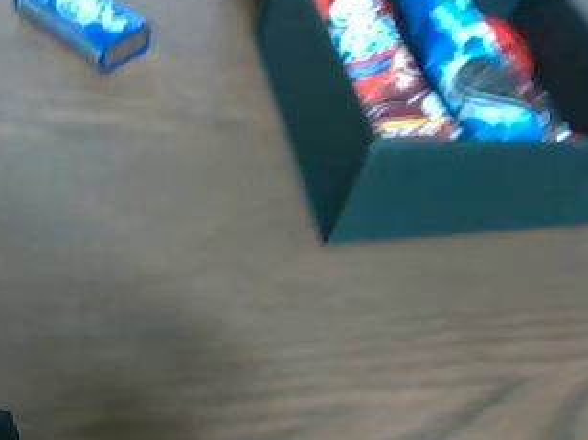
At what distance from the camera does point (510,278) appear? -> 351 mm
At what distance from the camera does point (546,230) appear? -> 384 mm
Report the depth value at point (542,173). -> 328 mm
